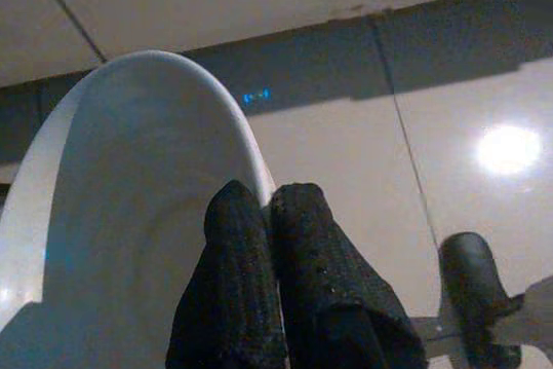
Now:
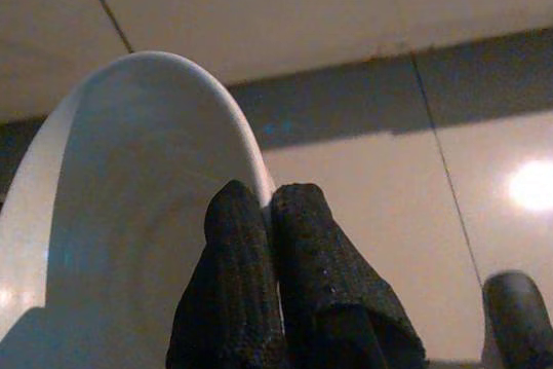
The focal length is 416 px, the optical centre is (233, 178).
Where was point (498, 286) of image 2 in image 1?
[453, 247]
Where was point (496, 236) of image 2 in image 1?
[451, 198]
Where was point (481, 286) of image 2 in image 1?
[437, 246]
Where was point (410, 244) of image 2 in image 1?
[370, 209]
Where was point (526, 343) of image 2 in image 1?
[477, 299]
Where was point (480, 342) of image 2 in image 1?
[437, 299]
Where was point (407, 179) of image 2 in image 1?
[366, 145]
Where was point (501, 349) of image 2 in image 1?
[455, 306]
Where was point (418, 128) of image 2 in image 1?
[376, 94]
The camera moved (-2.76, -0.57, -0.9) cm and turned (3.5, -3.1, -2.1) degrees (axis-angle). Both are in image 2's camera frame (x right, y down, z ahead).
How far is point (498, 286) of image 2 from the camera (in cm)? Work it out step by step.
In image 1: (453, 247)
Lens distortion: small
Without the rotation = (453, 247) rotated by (-3.5, 3.1, 2.1) degrees = (482, 285)
Disparity in x = 482 - 498 = -16 px
Pixels from centre = 482 - 233 = 249 px
Depth = (focal length * move right - pixels from centre * move ahead) / disparity = (416 * (-2.76) - 249 * (-0.9)) / (-16) = (-1148.16 - (-224.1)) / (-16) = -924.06 / (-16) = 57.8 cm
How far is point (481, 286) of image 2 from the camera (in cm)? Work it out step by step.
In image 1: (437, 246)
Lens distortion: small
Without the rotation = (437, 246) rotated by (-3.5, 3.1, 2.1) degrees = (465, 283)
Disparity in x = 465 - 481 = -16 px
Pixels from centre = 465 - 233 = 232 px
Depth = (focal length * move right - pixels from centre * move ahead) / disparity = (416 * (-2.76) - 232 * (-0.9)) / (-16) = (-1148.16 - (-208.8)) / (-16) = -939.36 / (-16) = 58.7 cm
